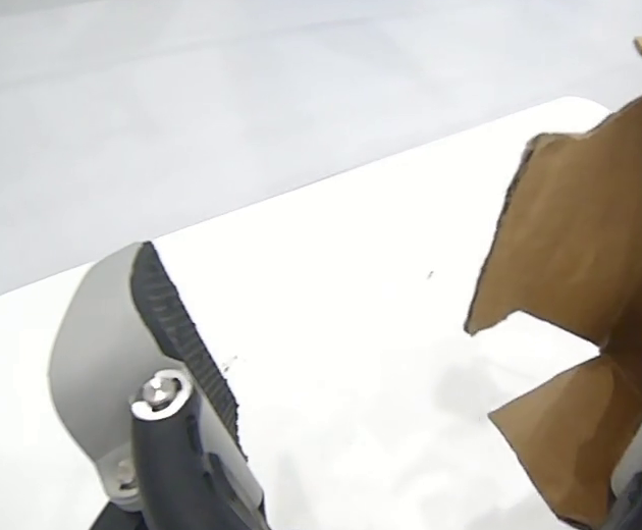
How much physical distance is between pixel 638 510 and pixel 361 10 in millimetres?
2721

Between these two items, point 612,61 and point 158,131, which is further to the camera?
point 612,61

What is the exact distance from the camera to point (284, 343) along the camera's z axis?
1.202ft

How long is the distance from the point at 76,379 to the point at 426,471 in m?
0.262

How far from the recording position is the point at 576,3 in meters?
2.860

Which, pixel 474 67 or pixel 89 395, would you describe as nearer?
pixel 89 395

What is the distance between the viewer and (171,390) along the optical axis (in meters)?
0.091

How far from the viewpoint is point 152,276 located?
10.9 centimetres

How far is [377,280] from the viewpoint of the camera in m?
0.410

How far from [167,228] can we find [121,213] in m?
0.134

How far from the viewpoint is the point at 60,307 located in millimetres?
379

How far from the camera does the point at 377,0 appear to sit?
8.366ft

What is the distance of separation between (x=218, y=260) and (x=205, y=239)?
2.8cm

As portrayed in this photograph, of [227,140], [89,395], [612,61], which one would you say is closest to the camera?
[89,395]

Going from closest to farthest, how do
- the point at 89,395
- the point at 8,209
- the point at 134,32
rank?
the point at 89,395
the point at 8,209
the point at 134,32

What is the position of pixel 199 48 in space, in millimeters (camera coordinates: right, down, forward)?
(-477, -857, 2043)

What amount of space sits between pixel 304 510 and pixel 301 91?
1786 millimetres

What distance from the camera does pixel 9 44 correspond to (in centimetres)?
195.7

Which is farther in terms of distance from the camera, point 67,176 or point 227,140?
point 227,140

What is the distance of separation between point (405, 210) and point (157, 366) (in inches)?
15.57

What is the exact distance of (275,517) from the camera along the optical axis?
288mm

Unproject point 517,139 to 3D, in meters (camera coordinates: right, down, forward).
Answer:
(0.236, -0.155, 0.562)

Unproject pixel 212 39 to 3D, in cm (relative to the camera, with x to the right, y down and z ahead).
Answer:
(-44.1, -92.6, 210.7)
